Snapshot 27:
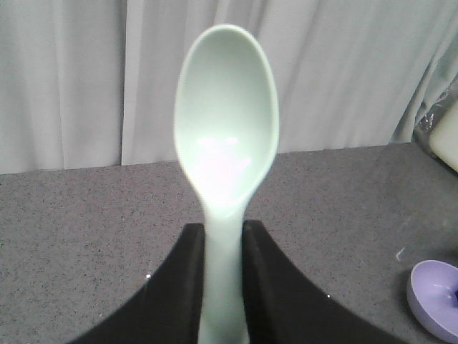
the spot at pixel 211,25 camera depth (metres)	0.589
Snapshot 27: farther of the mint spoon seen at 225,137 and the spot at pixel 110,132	spot at pixel 110,132
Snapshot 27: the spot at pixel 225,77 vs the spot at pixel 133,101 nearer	spot at pixel 225,77
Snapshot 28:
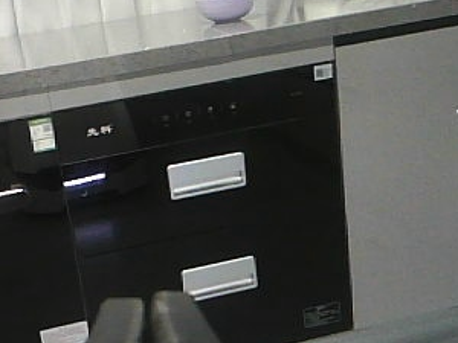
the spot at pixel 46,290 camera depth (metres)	1.524
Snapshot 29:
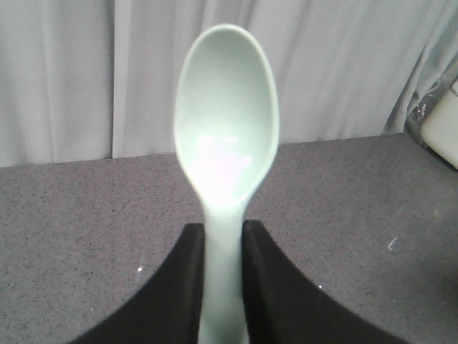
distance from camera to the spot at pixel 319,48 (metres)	0.731
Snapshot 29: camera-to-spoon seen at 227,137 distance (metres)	0.146
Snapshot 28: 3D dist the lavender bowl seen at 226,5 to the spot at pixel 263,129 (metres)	0.281
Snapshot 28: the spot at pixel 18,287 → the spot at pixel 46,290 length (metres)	0.057
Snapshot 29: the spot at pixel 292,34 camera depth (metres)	0.672
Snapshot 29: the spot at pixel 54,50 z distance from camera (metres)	0.546
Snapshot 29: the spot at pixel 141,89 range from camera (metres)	0.643
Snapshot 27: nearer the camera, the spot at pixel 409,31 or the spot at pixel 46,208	spot at pixel 46,208
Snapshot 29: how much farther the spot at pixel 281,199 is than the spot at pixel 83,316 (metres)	0.239
